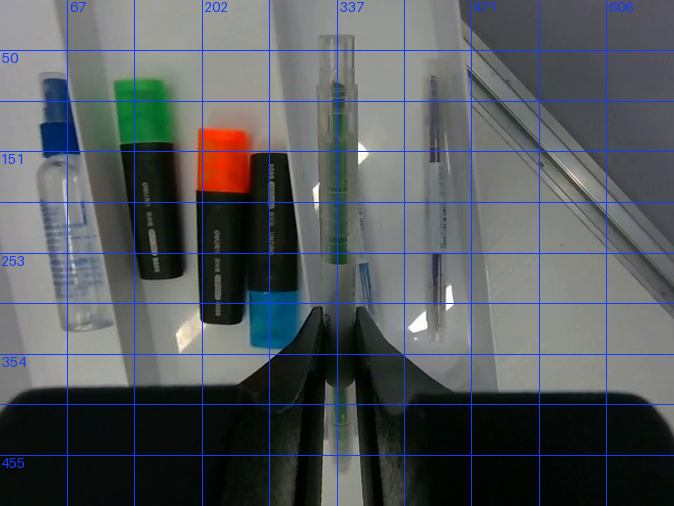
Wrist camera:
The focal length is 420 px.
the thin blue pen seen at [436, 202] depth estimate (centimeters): 23
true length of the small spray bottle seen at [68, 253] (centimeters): 13
